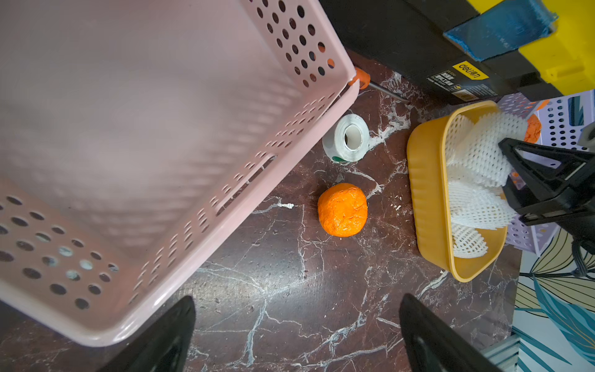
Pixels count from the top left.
Question: Turning the photo upside down by flipping it top to bottom, on which side would the yellow label @ <465, 67> appear, right or left?
Answer: right

Question: Which side of the yellow label @ <465, 67> is its far side from the gripper, left or right, as the camera sees it?
Answer: right

